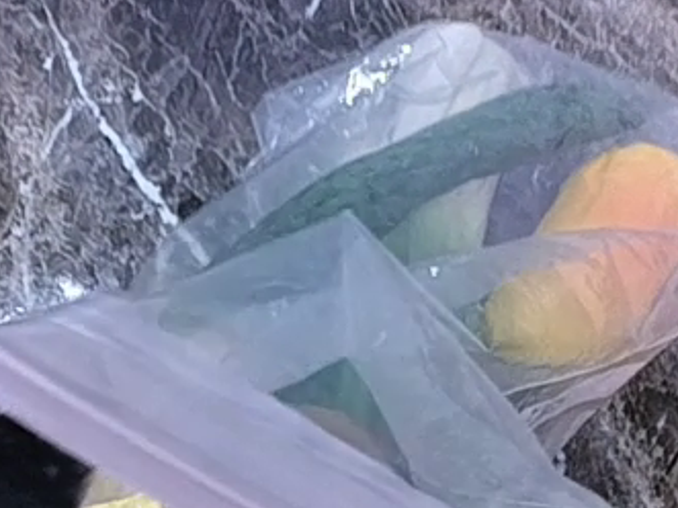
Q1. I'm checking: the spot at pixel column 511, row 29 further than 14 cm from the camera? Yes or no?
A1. yes

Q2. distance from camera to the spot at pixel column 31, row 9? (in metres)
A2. 0.402 m

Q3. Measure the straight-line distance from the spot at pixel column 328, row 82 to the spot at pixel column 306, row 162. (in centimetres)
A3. 4.8 cm

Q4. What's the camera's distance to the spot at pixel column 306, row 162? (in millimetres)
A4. 326 mm

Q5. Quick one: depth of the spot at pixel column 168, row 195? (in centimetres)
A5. 34.5 cm

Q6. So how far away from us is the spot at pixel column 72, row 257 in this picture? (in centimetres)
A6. 34.7 cm

